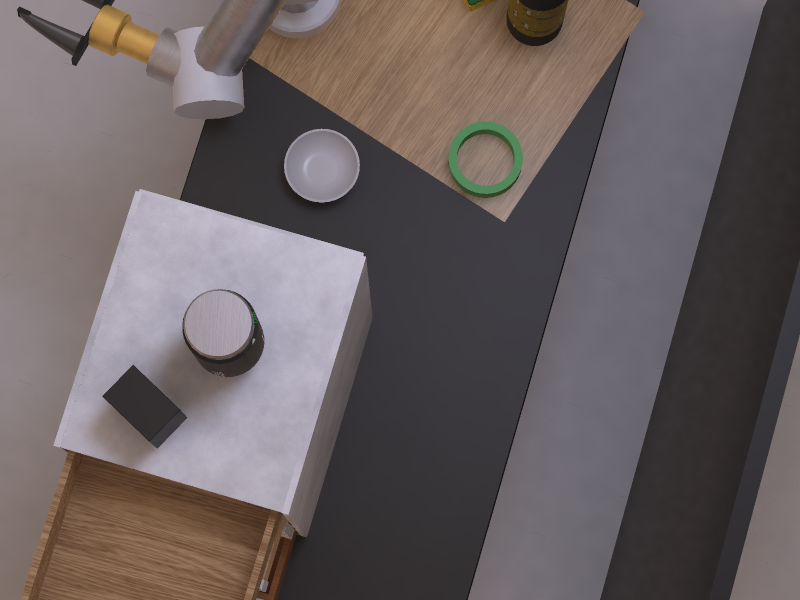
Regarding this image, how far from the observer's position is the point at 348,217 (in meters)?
2.707

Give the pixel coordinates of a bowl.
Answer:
[321,165]

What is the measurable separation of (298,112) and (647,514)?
792 millimetres

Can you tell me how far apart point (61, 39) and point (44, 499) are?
1.039 m

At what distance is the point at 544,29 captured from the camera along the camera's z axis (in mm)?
2677

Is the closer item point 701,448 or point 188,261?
point 188,261

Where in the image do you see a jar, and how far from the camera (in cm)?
(223, 332), 213.9 cm

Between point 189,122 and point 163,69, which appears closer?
point 163,69

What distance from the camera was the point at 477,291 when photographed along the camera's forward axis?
8.821 feet

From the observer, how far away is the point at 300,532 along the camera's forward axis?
100.46 inches

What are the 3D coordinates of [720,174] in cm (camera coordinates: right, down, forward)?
(53.7, -21.0, 344.6)

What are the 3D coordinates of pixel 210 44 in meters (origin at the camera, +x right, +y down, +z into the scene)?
(-0.238, -0.321, 2.583)

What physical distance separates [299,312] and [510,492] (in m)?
1.225

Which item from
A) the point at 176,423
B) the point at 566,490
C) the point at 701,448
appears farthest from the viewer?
the point at 566,490

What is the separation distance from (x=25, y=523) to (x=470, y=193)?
113.0cm

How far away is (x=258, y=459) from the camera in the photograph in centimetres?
224.3

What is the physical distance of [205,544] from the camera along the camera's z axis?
2304 mm

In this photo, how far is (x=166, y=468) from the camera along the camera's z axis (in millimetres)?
2242

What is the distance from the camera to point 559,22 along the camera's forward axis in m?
2.685
